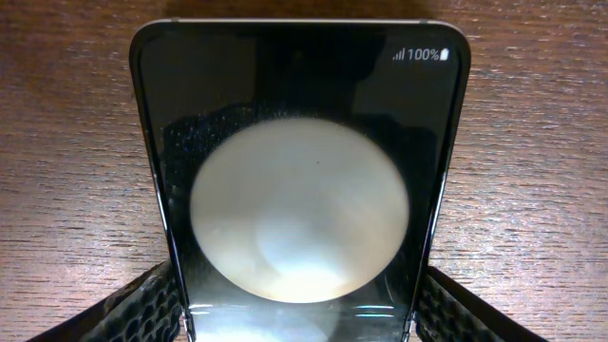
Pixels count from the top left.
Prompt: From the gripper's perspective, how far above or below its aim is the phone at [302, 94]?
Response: up by 0.057m

